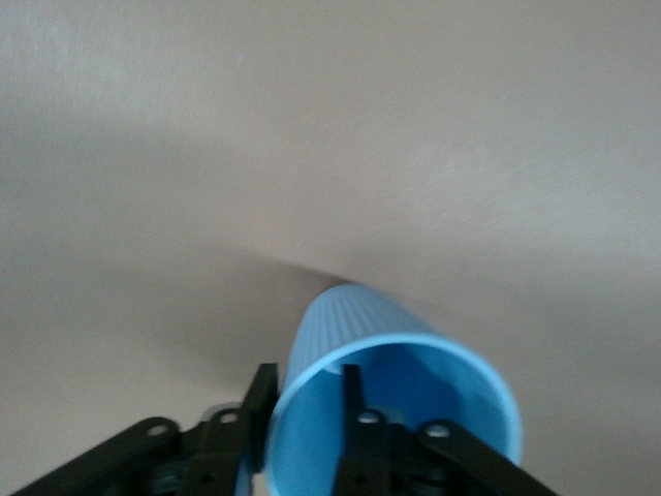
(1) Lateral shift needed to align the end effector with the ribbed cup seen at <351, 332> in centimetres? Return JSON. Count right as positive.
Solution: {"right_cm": 1.6}
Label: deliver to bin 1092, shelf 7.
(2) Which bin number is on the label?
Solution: Bin 1092
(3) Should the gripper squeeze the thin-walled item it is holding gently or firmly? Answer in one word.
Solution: Gently
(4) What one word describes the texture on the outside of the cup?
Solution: Ribbed
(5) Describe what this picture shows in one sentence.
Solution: A black gripper has one finger inside a blue cup and another outside it, against a plain greyish surface.
